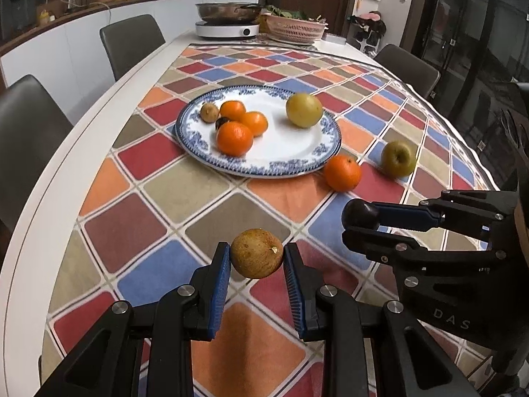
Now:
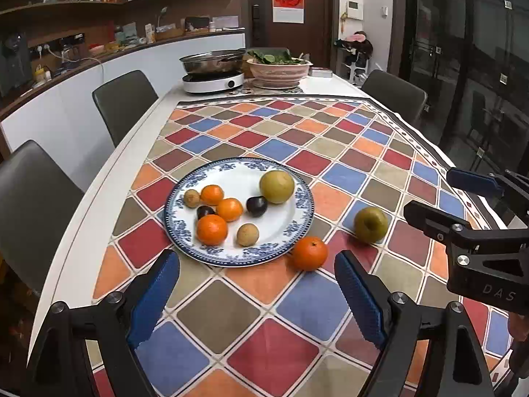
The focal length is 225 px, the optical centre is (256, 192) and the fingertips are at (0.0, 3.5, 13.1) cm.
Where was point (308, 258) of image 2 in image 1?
[344, 174]
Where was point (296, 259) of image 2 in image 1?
[328, 177]
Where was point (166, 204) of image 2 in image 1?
[179, 118]
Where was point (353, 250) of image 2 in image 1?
[380, 182]
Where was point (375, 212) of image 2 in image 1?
[405, 146]
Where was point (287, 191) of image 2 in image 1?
[316, 112]
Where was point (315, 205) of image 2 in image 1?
[341, 134]
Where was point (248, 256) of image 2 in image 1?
[276, 169]
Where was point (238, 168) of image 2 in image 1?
[258, 95]
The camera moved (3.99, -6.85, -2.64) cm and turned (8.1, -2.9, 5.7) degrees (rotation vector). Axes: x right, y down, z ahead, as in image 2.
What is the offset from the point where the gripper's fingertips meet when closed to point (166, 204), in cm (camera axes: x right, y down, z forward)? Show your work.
Same point in image 1: (179, 118)
Lens distortion: too large to triangulate
Depth ≈ 31.7 cm
Right of the camera ≈ -13.5 cm
Down from the camera ≈ 1.7 cm
Offset = (right, down, depth) - fingertips = (-13.5, 1.7, 31.7) - (0.0, 3.5, 13.1) = (-13.5, -1.8, 18.6) cm
Would the fingertips close on that exact spot? no
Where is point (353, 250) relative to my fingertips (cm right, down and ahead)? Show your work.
Same point in image 1: (380, 182)
Lens distortion: too large to triangulate
Depth ≈ 26.4 cm
Right of the camera ≈ 12.5 cm
Down from the camera ≈ 7.4 cm
Offset = (right, down, depth) - fingertips = (12.5, 7.4, 26.4) - (0.0, 3.5, 13.1) = (12.5, 3.9, 13.3) cm
Would the fingertips close on that exact spot? no
